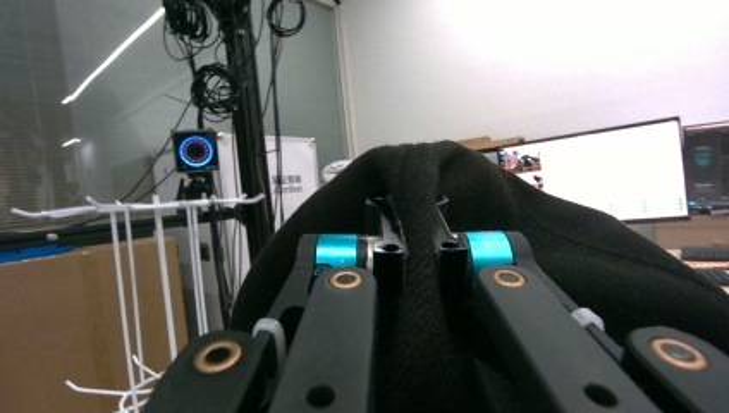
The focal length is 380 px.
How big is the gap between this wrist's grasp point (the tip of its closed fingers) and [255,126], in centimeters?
121.8

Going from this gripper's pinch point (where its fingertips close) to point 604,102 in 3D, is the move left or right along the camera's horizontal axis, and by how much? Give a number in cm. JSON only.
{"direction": "right", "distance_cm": 144.2}

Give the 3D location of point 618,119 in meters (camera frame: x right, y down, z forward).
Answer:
(1.509, -0.514, 2.204)

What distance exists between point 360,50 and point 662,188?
277.3cm

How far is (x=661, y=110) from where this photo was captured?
207.3 centimetres

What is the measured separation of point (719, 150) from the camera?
138.6cm

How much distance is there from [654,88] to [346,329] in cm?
269.1

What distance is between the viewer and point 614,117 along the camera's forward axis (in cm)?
221.6

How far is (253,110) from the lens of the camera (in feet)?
4.07

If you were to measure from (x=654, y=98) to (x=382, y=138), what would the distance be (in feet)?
6.52

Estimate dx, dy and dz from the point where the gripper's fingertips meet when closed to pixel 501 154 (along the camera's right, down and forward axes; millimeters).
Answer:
(599, -238, 1541)

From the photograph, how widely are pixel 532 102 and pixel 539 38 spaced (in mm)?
411

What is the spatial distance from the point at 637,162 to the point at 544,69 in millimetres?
1306

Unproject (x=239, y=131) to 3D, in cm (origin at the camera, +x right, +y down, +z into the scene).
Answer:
(-41.1, -24.7, 123.6)

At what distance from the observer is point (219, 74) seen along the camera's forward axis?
120.3 cm

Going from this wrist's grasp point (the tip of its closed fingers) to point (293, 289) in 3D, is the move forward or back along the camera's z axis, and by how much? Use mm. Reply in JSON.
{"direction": "back", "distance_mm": 35}

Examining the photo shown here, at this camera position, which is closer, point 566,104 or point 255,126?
point 255,126

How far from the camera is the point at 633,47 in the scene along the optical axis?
213.5 centimetres

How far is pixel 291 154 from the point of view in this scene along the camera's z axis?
258.6 cm

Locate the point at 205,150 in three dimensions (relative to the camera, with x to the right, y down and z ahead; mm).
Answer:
(-505, -177, 1188)

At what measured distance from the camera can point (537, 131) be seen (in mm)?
2515

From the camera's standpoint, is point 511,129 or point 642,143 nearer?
point 642,143

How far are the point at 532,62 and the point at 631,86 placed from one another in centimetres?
61.3

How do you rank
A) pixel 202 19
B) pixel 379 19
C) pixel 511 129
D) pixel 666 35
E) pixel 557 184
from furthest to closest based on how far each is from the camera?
pixel 379 19
pixel 511 129
pixel 666 35
pixel 557 184
pixel 202 19

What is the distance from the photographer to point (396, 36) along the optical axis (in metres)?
3.22

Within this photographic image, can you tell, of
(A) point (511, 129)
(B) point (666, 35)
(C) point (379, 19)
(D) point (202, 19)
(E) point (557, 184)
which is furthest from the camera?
(C) point (379, 19)

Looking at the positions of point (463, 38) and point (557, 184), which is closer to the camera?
point (557, 184)
